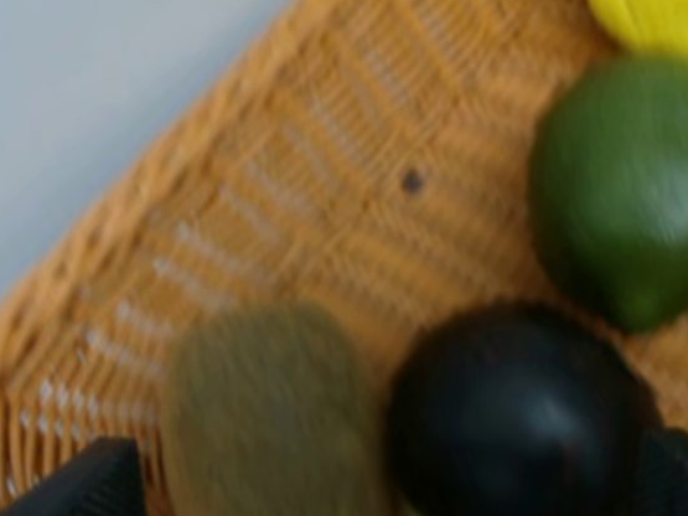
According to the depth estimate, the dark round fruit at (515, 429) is 5.6 inches from the camera.
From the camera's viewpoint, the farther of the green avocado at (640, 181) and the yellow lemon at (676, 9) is the yellow lemon.
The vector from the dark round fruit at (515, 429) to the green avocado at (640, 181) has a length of 2.3 inches.
